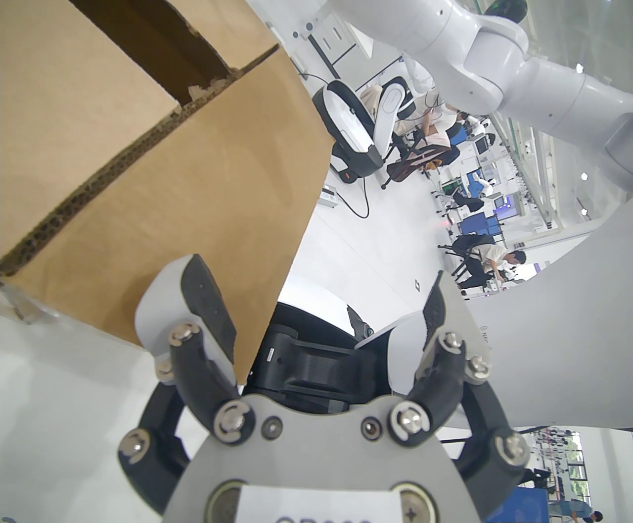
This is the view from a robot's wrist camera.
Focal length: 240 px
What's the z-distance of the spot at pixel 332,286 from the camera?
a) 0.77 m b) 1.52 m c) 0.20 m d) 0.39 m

b

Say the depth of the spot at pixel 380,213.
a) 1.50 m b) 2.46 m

b

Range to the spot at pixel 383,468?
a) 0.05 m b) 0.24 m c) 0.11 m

a

